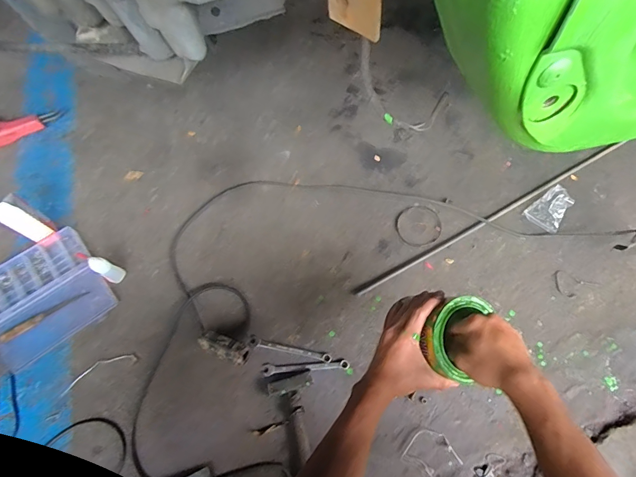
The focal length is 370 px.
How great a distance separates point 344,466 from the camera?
15.90 inches

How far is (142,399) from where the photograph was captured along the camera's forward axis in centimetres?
72.0

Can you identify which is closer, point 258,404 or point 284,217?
point 258,404

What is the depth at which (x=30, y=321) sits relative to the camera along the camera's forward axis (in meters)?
0.794

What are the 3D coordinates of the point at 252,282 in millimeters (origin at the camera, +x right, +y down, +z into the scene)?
(-135, 92, 798)

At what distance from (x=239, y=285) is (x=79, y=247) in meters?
0.368

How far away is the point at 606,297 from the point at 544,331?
15.8 cm

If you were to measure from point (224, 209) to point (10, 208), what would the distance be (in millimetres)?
395

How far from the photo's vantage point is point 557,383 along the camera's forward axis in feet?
2.174

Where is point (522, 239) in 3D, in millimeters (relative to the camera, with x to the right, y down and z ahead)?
(449, 2, 787)

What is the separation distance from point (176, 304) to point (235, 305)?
127 millimetres

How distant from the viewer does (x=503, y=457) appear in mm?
624

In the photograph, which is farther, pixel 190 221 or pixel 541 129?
pixel 190 221

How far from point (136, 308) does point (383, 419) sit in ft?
1.759

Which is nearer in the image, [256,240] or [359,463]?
[359,463]

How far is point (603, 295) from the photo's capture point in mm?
722

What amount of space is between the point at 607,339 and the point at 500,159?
17.85 inches

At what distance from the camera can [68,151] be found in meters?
1.002

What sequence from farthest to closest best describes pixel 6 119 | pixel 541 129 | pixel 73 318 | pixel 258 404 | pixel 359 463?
1. pixel 6 119
2. pixel 73 318
3. pixel 258 404
4. pixel 359 463
5. pixel 541 129

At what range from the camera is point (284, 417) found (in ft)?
2.240

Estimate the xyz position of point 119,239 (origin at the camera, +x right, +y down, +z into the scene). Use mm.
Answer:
(-438, 2, 872)

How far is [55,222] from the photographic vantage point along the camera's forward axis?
0.882 metres

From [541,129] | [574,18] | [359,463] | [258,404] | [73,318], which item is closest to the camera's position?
[574,18]
